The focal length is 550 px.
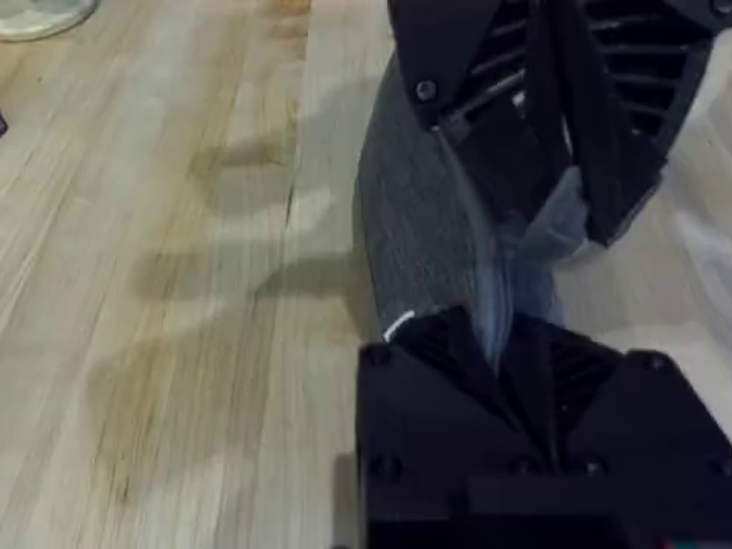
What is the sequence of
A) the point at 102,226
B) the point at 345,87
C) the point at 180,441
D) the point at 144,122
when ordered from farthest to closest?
1. the point at 345,87
2. the point at 144,122
3. the point at 102,226
4. the point at 180,441

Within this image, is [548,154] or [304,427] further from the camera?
[304,427]

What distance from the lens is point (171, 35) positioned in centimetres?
43.8

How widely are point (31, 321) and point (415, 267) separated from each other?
0.203 meters

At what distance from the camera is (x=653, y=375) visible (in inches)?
6.12

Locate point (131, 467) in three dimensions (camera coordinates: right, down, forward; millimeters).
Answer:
(-101, 83, 236)

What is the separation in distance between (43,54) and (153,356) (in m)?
0.296

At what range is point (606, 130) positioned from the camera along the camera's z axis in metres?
0.157

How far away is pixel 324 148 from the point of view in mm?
361

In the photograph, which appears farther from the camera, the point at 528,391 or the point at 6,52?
the point at 6,52

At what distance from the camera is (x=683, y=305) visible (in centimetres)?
29.6

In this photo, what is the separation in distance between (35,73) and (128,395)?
0.287m

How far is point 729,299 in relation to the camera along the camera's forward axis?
29.9cm

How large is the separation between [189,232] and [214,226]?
0.046 ft

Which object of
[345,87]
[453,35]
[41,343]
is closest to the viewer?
[453,35]

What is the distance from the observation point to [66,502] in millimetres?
226

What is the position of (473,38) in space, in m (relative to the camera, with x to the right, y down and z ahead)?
(0.028, -0.062, 0.149)

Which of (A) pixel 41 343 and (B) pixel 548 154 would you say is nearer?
(B) pixel 548 154

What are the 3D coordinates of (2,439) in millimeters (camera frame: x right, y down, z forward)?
(-162, 74, 241)

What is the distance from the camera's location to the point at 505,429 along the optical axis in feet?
0.444

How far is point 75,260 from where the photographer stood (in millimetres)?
302

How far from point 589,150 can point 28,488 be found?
0.251 meters

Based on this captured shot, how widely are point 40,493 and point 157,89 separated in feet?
0.921
